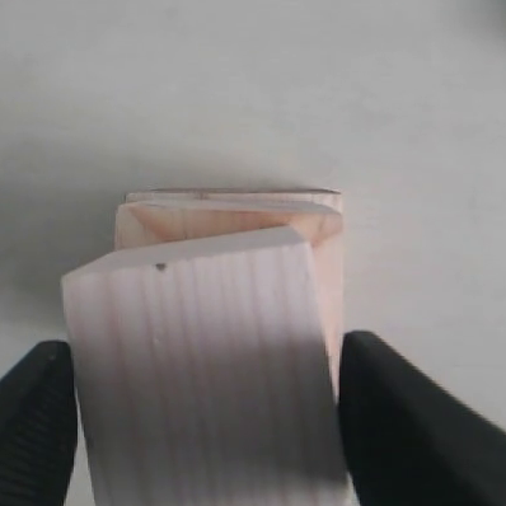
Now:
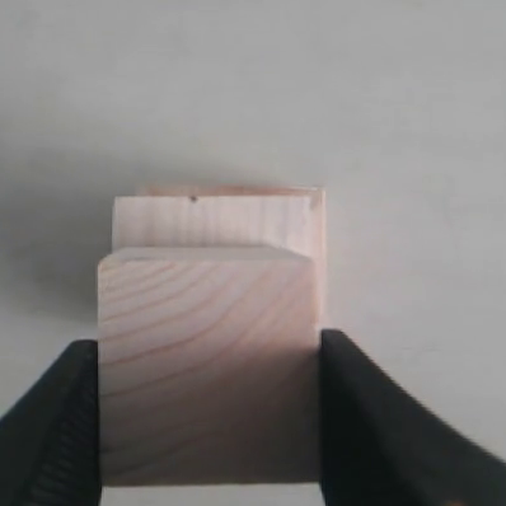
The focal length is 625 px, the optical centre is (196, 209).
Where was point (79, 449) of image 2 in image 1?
on the gripper
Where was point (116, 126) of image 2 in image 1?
[104, 117]
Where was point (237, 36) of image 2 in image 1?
[241, 13]
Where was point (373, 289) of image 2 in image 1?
[395, 301]
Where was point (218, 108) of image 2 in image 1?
[219, 97]
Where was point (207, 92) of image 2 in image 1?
[208, 78]
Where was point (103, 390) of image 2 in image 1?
on the gripper
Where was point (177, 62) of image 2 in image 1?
[173, 44]
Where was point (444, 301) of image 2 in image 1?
[476, 316]
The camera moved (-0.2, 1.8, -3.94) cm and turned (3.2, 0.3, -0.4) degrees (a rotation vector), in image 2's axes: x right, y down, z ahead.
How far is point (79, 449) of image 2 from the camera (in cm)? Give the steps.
In image 1: it moves with the camera, so can't triangulate
Depth ~ 8.0 cm
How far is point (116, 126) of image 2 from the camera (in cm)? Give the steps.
In image 1: (104, 117)
Lens distortion: small
Without the rotation = (104, 117) rotated by (-3.2, -0.3, 0.4) degrees = (102, 152)
Disparity in y = 152 - 126 = 26 px
Pixels from centre = 152 - 209 = -57 px
Depth = (focal length * move down - pixels from centre * move ahead) / disparity = (625 * 1.8 - (-57) * (-3.94)) / 26 = (1125 - 224.58) / 26 = 900.42 / 26 = 34.6 cm
